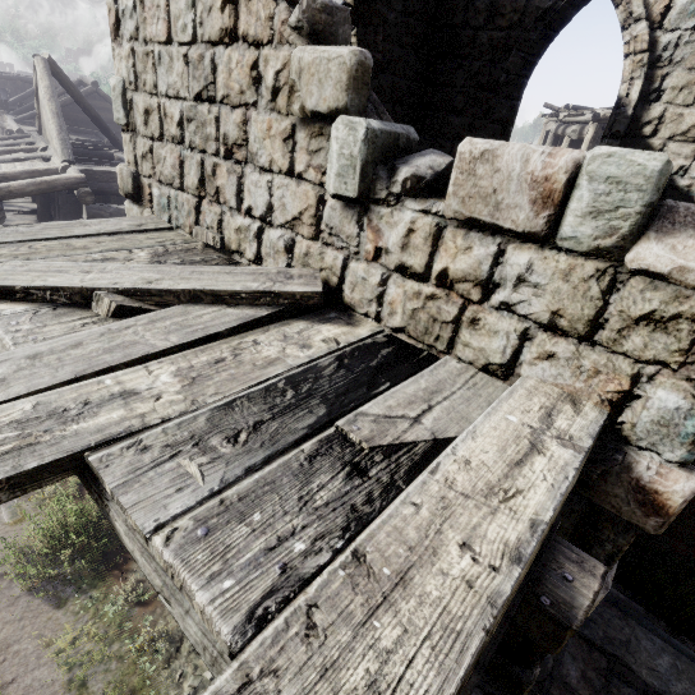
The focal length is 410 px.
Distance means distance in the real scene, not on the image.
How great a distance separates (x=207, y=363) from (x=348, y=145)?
5.46 feet

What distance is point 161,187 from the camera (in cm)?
454

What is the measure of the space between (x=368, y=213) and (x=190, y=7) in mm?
2454

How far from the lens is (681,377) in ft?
6.36

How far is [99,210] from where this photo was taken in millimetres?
12772

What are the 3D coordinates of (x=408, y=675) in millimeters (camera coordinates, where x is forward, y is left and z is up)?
(1049, -159, -858)

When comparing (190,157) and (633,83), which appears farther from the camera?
(633,83)

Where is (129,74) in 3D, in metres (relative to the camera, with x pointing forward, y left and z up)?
(4.33, 2.29, 2.86)

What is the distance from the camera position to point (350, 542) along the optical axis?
1.42 meters

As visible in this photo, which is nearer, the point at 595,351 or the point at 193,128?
the point at 595,351

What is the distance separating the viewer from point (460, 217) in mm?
2393

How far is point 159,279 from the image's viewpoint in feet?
9.38

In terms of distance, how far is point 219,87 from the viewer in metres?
3.48

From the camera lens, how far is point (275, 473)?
1.66m

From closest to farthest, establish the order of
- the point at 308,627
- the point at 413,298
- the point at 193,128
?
the point at 308,627, the point at 413,298, the point at 193,128

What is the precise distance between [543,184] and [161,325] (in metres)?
2.26

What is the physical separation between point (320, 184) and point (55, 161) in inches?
639

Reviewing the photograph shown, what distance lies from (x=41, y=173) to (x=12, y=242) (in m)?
13.3

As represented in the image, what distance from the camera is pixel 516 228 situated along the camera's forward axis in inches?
87.0

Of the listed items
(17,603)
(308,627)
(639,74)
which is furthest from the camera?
(17,603)

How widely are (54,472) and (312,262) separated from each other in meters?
2.29

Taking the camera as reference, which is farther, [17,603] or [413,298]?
[17,603]

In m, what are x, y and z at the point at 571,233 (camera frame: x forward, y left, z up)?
(2.06, -1.11, 0.56)
